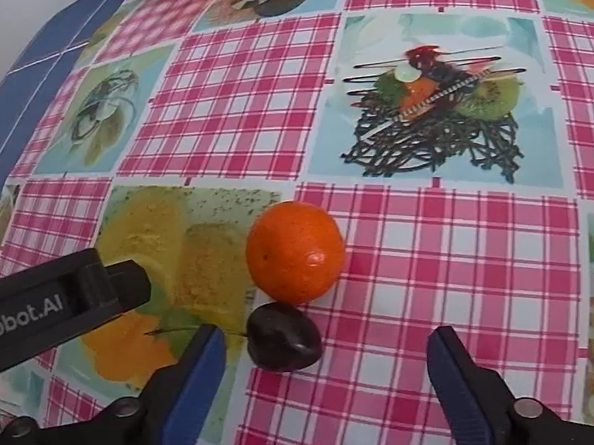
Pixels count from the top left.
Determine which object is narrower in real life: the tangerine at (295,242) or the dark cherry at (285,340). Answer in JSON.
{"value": "dark cherry"}
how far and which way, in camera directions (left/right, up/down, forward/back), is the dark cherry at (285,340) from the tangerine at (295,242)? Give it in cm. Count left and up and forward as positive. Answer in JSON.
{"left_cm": 0.4, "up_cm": -3.3, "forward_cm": -0.5}
